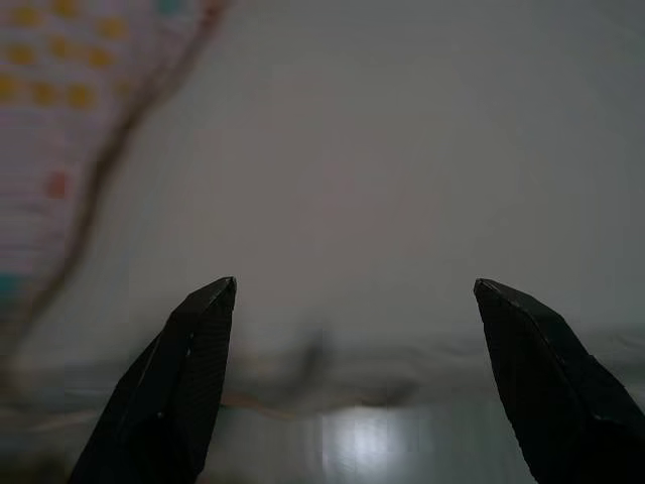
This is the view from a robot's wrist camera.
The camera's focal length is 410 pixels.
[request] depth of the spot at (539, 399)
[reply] 7.8 centimeters
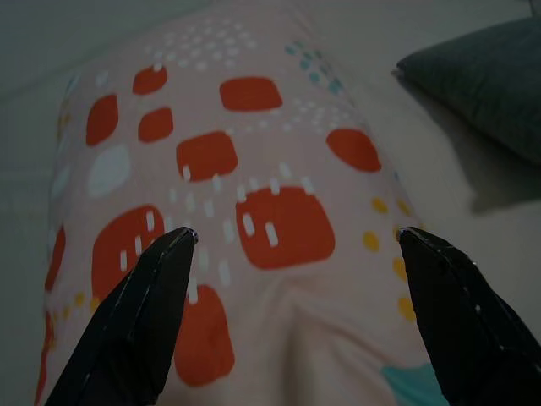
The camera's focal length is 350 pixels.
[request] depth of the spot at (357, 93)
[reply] 51.5 centimeters
